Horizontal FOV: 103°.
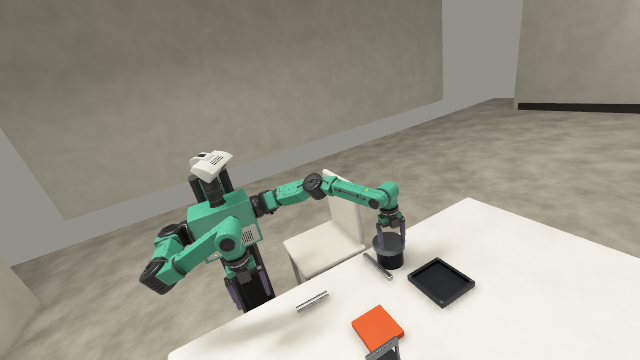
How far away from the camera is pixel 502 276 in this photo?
0.91m

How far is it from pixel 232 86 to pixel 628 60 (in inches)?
258.23

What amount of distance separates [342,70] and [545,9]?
12.495 feet

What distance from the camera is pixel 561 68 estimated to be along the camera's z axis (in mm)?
4482

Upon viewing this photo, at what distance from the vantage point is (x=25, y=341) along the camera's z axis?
2109mm

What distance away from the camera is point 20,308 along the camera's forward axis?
2.27 metres

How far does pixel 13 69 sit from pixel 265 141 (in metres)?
4.02

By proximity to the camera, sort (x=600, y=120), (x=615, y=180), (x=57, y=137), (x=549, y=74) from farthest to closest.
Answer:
(x=549, y=74) > (x=57, y=137) > (x=600, y=120) > (x=615, y=180)

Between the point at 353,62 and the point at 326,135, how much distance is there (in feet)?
6.17

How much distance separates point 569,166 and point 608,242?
141.7cm

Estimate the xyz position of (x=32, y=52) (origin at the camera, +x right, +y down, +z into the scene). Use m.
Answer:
(-4.417, -1.959, 3.900)

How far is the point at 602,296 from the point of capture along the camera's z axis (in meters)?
0.77

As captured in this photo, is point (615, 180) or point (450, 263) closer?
point (450, 263)

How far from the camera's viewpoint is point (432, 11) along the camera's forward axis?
6796 mm

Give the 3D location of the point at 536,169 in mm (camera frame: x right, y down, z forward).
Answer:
(2538, -123, 2975)

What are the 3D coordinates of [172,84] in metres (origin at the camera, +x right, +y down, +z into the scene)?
(-2.773, -1.796, 4.772)

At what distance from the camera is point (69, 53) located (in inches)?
160.41

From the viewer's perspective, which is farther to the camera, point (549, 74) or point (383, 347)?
point (549, 74)

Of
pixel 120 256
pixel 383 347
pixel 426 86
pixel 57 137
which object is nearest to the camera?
pixel 383 347

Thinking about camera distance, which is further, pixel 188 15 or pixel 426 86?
pixel 426 86

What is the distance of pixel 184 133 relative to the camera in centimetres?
507.9

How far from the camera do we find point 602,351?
2.129 feet

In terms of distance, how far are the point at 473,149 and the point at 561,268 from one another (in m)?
3.43
